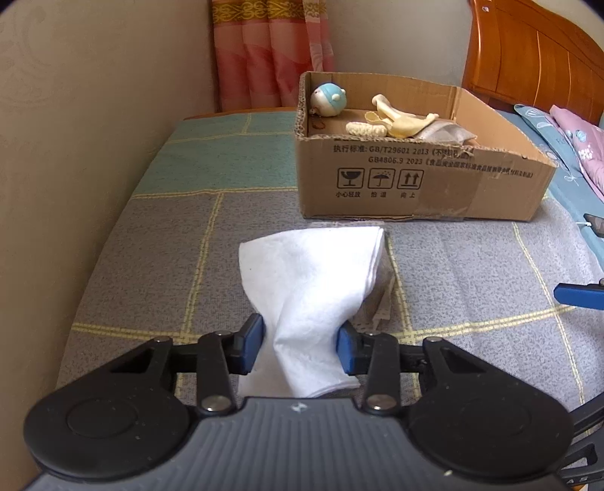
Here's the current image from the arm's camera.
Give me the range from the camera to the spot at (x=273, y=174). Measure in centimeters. About 28.6 cm
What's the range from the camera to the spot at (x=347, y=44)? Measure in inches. About 34.2 in
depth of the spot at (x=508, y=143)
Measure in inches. About 9.9 in
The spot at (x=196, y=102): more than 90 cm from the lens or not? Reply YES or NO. NO
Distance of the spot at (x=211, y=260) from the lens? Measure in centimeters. About 21.4 cm
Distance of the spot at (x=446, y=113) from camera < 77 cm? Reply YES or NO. YES
